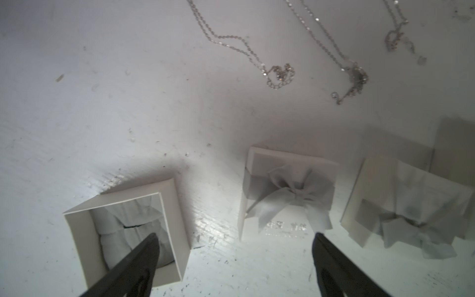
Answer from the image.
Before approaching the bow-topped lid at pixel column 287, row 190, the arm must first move 40 mm to the right and 1 mm up.
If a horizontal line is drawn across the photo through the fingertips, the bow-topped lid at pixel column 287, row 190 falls above it.
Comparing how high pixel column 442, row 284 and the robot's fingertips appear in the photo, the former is lower.
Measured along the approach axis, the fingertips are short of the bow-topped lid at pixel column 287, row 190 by 41 mm.
